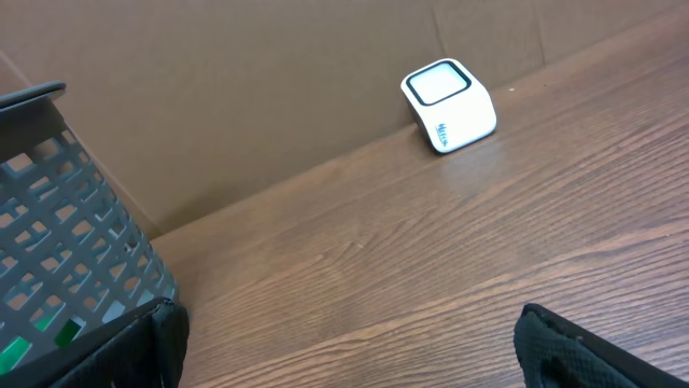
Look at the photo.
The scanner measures 9 centimeters across.
